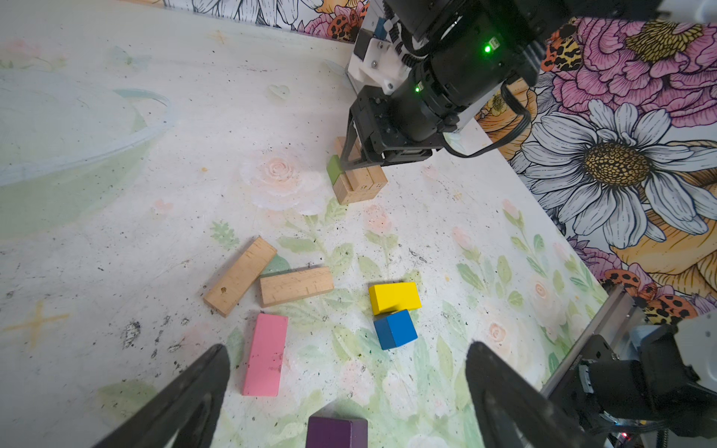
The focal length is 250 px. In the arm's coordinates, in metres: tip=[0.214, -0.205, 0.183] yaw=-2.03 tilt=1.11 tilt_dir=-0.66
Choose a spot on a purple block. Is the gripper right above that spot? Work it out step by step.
Purple block: at (332, 433)
Where the gripper would land: (277, 385)
Offset right in the image: about 0.049 m
Offset up in the image: about -0.032 m
Image right, in the arm's axes = (cos(yaw), sin(yaw)) = (cos(-2.03), sin(-2.03)) = (-0.443, -0.896)
Image up, in the arm's axes = (-sin(yaw), cos(yaw)) = (0.896, -0.443)
Move = offset right * image right + offset up * image up = 0.049 * (-0.443, -0.896) + (-0.032) * (0.896, -0.443) = (-0.050, -0.030) m
Target = tip + move = (0.214, -0.205) + (-0.050, -0.030) = (0.164, -0.235) m
Length of the move = sqrt((-0.050)^2 + (-0.030)^2) = 0.058 m
Lined up (within 0.02 m)? 0.058 >= 0.02, so no
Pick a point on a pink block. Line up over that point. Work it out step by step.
Pink block: at (262, 380)
Where the gripper would land: (277, 385)
Offset right in the image: about -0.013 m
Offset up in the image: about 0.003 m
Image right, in the arm's axes = (cos(yaw), sin(yaw)) = (cos(-2.03), sin(-2.03)) = (-0.443, -0.896)
Image up, in the arm's axes = (-sin(yaw), cos(yaw)) = (0.896, -0.443)
Move = offset right * image right + offset up * image up = -0.013 * (-0.443, -0.896) + 0.003 * (0.896, -0.443) = (0.008, 0.010) m
Target = tip + move = (0.214, -0.205) + (0.008, 0.010) = (0.222, -0.195) m
Length of the move = sqrt(0.008^2 + 0.010^2) = 0.013 m
Lined up already (within 0.02 m)? 0.013 < 0.02, so yes
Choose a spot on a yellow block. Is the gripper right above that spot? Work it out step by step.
Yellow block: at (394, 296)
Where the gripper would land: (277, 385)
Offset right in the image: about 0.123 m
Offset up in the image: about 0.083 m
Image right, in the arm's axes = (cos(yaw), sin(yaw)) = (cos(-2.03), sin(-2.03)) = (-0.443, -0.896)
Image up, in the arm's axes = (-sin(yaw), cos(yaw)) = (0.896, -0.443)
Move = offset right * image right + offset up * image up = 0.123 * (-0.443, -0.896) + 0.083 * (0.896, -0.443) = (0.020, -0.147) m
Target = tip + move = (0.214, -0.205) + (0.020, -0.147) = (0.234, -0.352) m
Length of the move = sqrt(0.020^2 + (-0.147)^2) = 0.148 m
Lined up (within 0.02 m)? 0.148 >= 0.02, so no
